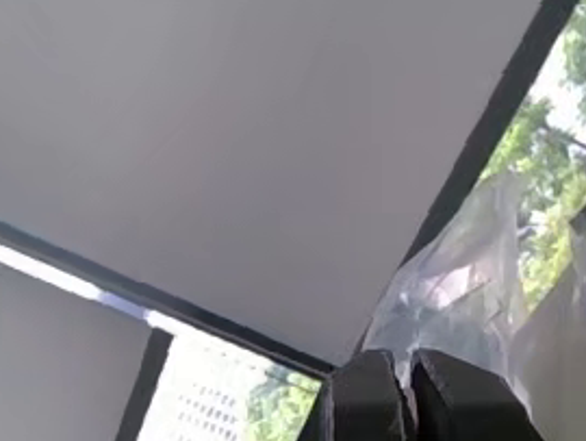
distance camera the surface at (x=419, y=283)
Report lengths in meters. 0.696m
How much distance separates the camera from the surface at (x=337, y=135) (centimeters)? 85.8cm
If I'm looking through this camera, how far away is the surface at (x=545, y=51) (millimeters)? 769mm
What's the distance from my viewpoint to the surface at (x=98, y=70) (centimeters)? 88.8cm
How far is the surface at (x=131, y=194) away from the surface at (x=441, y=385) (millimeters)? 881mm
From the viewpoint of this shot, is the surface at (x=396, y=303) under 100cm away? Yes
